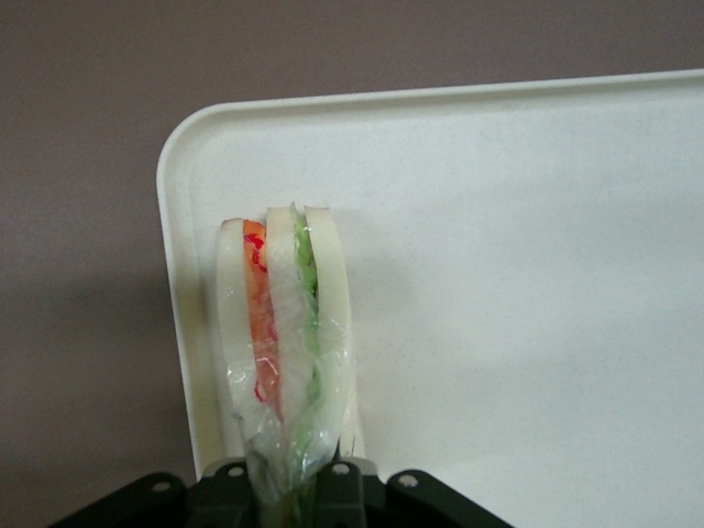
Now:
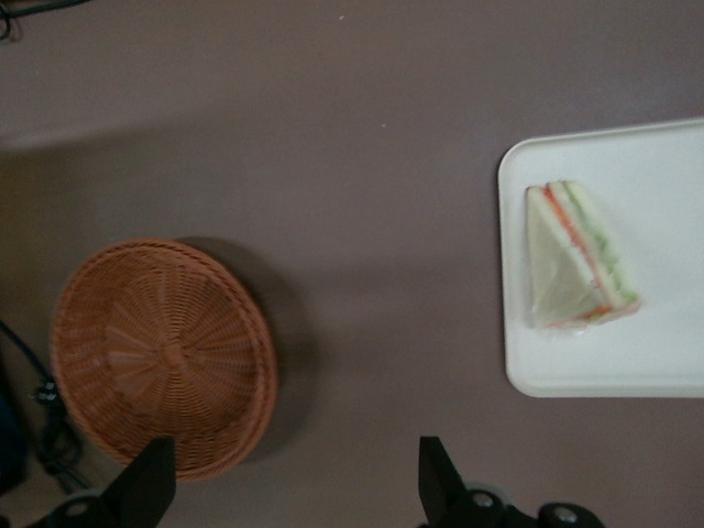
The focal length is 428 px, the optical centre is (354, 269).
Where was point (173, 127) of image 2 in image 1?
out of view
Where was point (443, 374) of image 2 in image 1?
out of view
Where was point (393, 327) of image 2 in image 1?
out of view
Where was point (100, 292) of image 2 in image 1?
out of view
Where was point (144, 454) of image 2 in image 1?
on the gripper
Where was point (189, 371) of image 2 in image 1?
out of view
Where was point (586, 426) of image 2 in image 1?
out of view
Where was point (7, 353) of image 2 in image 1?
out of view
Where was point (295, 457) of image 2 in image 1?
out of view
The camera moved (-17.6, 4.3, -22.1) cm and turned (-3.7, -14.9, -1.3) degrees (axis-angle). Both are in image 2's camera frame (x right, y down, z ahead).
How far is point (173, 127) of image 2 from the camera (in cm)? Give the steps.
Match in image 1: out of view, so can't triangulate
Estimated depth ~ 50.0 cm
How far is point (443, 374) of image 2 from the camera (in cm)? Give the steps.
Match in image 1: out of view, so can't triangulate
Estimated depth ~ 47.6 cm
